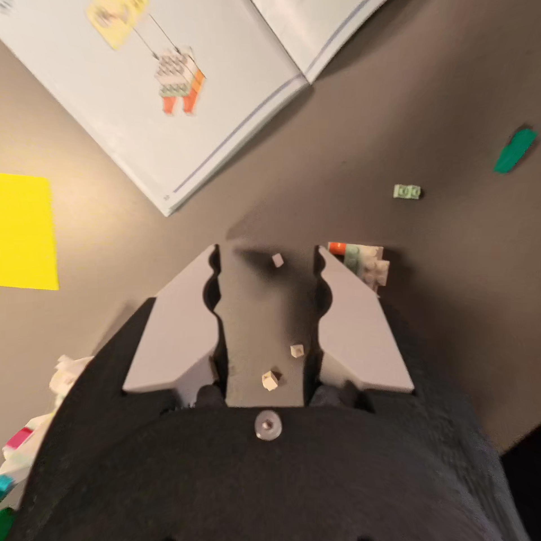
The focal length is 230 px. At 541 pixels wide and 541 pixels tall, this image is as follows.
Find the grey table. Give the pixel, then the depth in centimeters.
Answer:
(117, 248), 16.1 centimeters

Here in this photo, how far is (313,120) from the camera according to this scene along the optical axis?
14.9cm

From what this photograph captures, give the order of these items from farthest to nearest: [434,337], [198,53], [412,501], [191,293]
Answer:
[434,337] → [198,53] → [191,293] → [412,501]

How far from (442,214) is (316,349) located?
15.1 centimetres

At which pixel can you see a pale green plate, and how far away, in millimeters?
(407, 192), 155 millimeters

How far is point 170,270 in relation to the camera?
0.165m

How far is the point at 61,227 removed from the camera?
15.7 centimetres

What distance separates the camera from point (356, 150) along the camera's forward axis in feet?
0.503

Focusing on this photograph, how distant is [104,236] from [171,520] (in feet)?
0.558

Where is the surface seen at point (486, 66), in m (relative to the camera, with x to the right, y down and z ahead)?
(0.139, -0.131, 0.146)

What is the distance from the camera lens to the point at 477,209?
162 mm

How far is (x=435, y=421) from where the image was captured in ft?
0.179

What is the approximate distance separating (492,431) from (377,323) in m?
0.223

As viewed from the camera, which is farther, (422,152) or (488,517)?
(422,152)

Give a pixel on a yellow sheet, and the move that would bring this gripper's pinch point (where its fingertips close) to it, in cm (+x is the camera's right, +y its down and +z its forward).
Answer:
(26, 231), offset (-16.9, -1.2, 0.5)

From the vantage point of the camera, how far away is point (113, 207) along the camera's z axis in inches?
6.14

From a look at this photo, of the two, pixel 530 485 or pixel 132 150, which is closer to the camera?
pixel 132 150

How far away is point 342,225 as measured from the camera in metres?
0.162

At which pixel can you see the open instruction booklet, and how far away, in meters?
(164, 88), 0.138 meters

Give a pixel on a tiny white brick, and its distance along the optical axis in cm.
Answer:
[277, 260], 16.3 cm

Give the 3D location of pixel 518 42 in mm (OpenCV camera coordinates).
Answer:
(157, -144, 144)

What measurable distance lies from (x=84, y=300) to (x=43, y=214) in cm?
6.4
